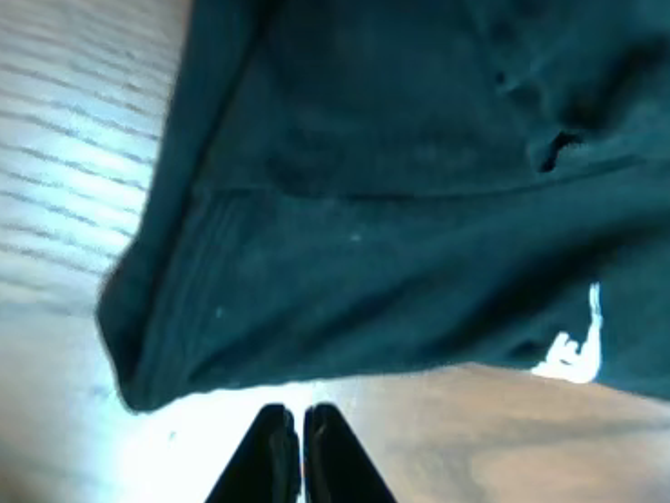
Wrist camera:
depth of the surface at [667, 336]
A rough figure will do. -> Looks like 21 cm.
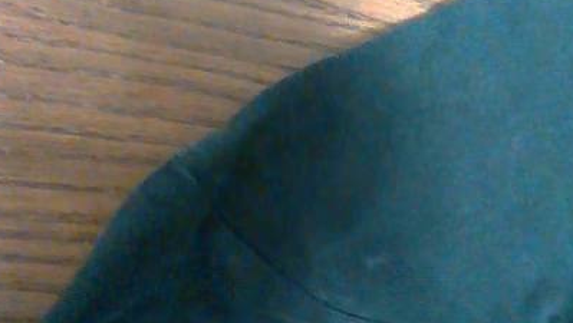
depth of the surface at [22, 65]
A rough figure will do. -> Looks like 11 cm.
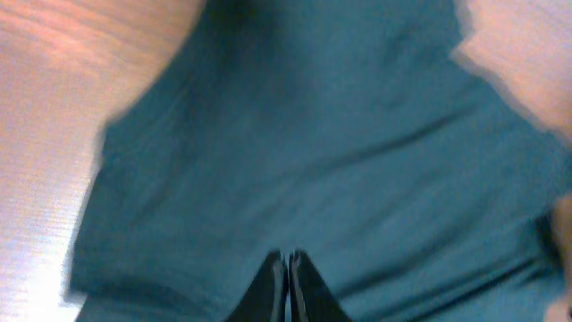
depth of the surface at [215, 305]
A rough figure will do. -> Looks like 23 cm.
